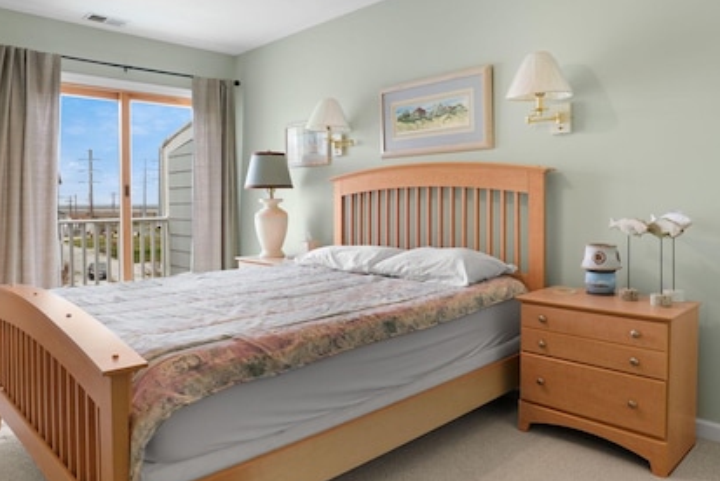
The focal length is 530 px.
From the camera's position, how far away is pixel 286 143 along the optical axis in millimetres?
4929

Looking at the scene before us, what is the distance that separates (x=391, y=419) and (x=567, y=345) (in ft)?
3.02

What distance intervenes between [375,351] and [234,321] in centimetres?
57

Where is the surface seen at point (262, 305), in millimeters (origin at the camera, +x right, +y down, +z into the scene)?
(-431, 288, 2393)

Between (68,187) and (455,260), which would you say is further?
(68,187)

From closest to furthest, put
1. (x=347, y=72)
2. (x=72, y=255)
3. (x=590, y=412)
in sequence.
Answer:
1. (x=590, y=412)
2. (x=347, y=72)
3. (x=72, y=255)

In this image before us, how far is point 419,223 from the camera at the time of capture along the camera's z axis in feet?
12.2

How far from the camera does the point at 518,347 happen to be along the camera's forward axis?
9.87 ft

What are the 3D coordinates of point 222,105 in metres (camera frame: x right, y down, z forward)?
(-1.36, -1.34, 5.30)

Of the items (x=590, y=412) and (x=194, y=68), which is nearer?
(x=590, y=412)

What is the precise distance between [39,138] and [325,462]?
3.68 m

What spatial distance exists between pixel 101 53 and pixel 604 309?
4.44 metres

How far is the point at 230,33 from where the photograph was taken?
481 centimetres

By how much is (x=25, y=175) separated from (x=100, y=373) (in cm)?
338

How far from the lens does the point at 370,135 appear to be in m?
4.17

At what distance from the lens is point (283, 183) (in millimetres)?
4454

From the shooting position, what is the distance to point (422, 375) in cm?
238

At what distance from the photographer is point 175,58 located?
5080mm

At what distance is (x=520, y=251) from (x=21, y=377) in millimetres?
2611

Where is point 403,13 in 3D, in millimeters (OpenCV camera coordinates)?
(320, -1657, 3844)

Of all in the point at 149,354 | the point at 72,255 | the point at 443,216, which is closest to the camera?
the point at 149,354

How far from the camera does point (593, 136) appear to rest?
2.90m
